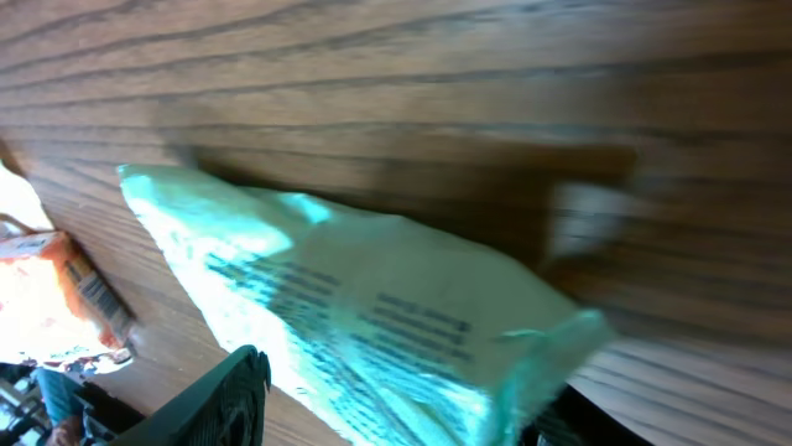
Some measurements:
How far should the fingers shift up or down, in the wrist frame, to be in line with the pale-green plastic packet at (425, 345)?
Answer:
2.4 cm up.
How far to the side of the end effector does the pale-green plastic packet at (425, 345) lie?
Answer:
0.6 cm to the right.
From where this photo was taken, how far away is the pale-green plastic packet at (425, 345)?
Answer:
Approx. 6.8 cm.
